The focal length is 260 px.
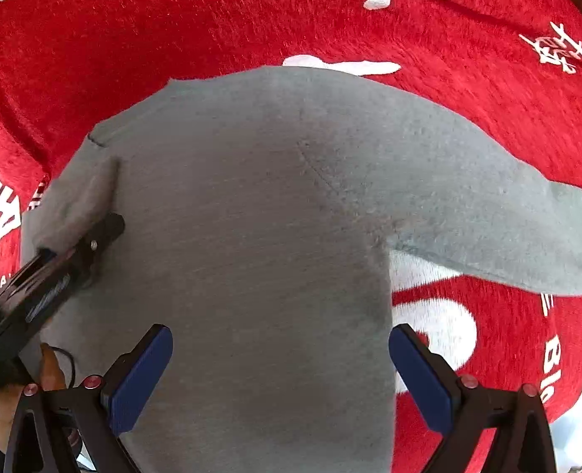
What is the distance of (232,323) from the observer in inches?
6.17

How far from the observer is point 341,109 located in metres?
0.185

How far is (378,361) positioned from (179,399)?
140 millimetres

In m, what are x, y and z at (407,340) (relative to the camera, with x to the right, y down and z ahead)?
(0.049, 0.042, 0.094)

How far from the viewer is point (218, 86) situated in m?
0.219

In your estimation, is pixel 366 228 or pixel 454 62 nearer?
pixel 366 228

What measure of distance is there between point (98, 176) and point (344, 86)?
0.264 metres

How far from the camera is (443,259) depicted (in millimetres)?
144

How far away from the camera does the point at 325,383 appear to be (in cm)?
13.8

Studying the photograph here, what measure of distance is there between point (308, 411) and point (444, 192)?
16.9cm

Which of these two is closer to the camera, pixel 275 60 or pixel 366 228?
pixel 366 228

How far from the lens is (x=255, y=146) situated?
19.0cm

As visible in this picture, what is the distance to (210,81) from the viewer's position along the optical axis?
223 mm

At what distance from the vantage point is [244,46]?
0.219 metres

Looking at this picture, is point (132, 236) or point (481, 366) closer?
point (481, 366)

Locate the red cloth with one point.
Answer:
(160,30)

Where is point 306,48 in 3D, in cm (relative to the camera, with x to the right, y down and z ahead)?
(1.8, -20.5, 22.7)

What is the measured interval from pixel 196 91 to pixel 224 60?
0.049 m

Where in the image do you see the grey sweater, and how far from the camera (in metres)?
(253, 227), 0.172 metres
